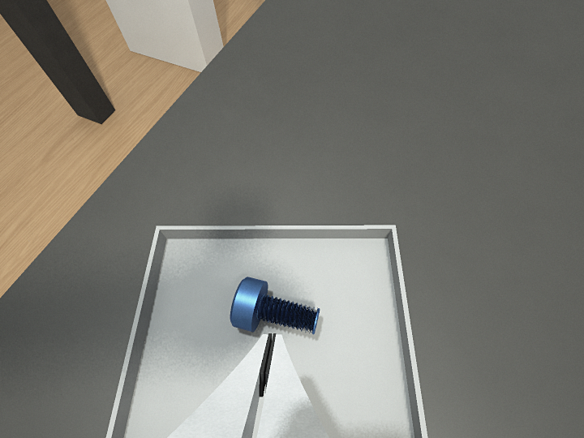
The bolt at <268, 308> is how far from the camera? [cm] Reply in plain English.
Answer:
The bolt at <268, 308> lies at roughly 25.0 cm from the camera.
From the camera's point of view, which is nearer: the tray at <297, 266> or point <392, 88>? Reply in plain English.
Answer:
Between the tray at <297, 266> and point <392, 88>, the one closer to the camera is the tray at <297, 266>.
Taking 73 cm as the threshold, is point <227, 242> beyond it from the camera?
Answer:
No
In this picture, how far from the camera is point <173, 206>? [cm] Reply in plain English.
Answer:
The range from the camera to point <173, 206> is 33.1 cm.
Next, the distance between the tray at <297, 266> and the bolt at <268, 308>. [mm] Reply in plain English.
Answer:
The tray at <297, 266> and the bolt at <268, 308> are 54 mm apart.
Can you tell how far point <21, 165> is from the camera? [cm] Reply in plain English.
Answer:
The distance from the camera to point <21, 165> is 134.8 cm.
